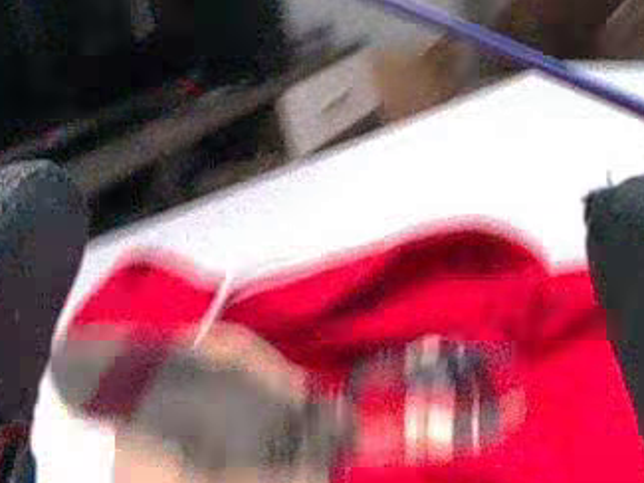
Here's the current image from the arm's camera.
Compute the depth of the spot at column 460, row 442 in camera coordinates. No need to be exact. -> approximately 0.33 m
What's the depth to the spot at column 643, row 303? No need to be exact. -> approximately 0.09 m
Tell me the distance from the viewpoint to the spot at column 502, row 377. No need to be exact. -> approximately 0.36 m
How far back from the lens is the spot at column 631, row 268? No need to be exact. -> approximately 0.09 m
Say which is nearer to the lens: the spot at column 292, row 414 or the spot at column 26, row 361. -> the spot at column 26, row 361
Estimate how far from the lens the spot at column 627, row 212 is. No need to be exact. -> approximately 0.09 m
